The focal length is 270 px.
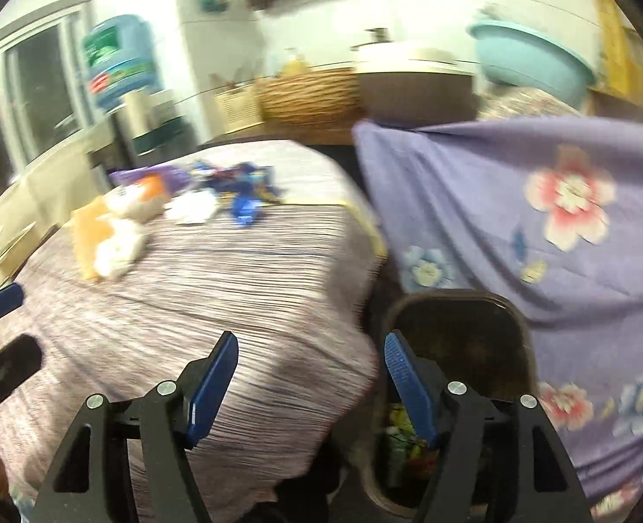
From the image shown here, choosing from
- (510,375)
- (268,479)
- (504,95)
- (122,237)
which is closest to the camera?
(268,479)

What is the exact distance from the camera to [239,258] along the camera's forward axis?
23.0 cm

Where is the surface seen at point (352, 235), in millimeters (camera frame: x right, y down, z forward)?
(30, -25, 256)

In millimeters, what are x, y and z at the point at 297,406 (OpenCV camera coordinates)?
(-15, 98, 163)

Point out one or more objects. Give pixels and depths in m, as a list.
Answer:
- dark bin (463,315): 0.365 m
- purple flowered cloth (528,201): 0.327 m

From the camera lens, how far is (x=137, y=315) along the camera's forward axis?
190 millimetres

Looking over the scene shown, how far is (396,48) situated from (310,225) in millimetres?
414

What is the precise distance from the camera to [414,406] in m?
0.078

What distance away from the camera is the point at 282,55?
2.833 feet

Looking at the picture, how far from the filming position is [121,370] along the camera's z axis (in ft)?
0.480

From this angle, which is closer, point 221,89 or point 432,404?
point 432,404

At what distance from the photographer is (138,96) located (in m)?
0.582

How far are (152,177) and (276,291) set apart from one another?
28.4 centimetres

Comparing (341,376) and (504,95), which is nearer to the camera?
(341,376)

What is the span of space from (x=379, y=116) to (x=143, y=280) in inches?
20.28

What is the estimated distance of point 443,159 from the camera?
42.9 cm

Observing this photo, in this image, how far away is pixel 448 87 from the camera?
0.384 meters

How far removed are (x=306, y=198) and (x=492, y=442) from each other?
28.3cm
